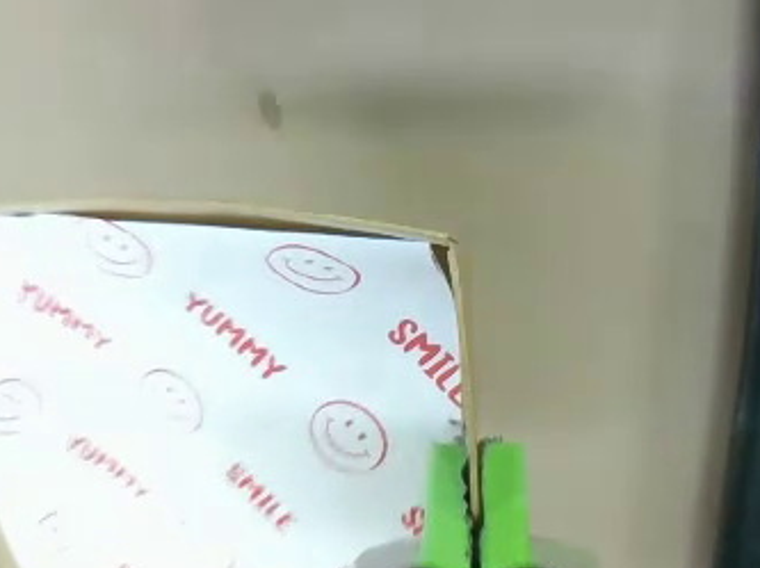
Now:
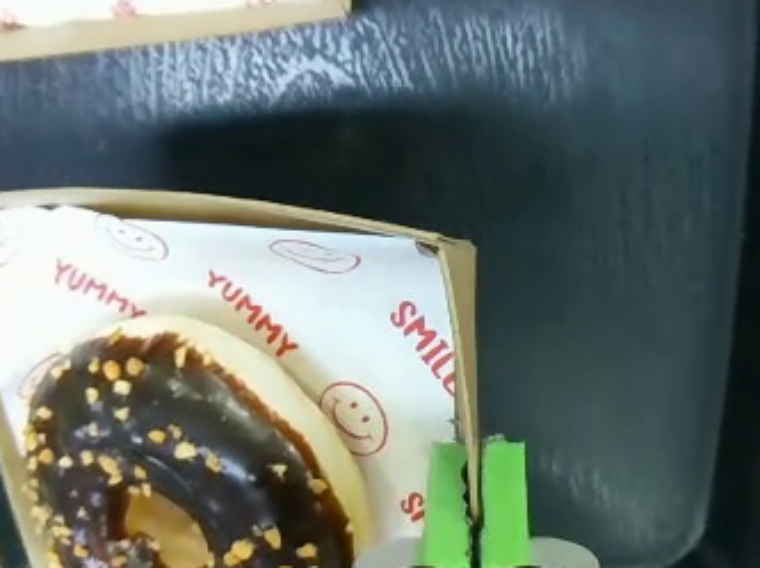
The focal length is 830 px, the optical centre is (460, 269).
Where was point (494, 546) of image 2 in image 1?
on the gripper
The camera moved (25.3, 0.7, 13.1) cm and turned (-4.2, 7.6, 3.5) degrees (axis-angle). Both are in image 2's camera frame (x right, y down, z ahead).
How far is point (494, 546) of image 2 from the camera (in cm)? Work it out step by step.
Same point in image 1: it moves with the camera, so can't triangulate
Depth by eye ≈ 11.5 cm
